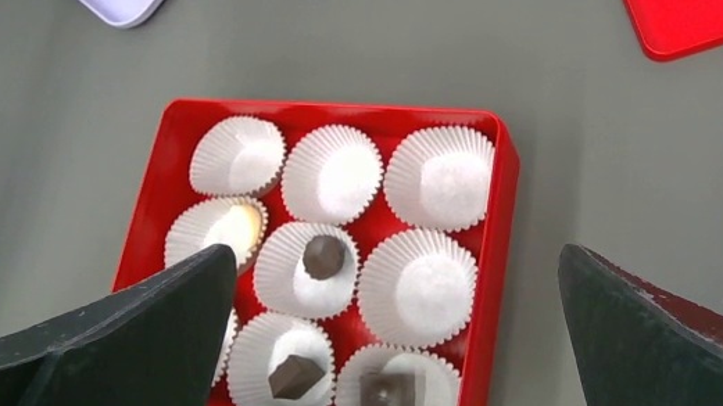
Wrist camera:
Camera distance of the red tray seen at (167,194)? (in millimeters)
395 mm
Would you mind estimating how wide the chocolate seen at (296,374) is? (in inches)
1.2 in
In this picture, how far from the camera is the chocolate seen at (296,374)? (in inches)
13.4 in
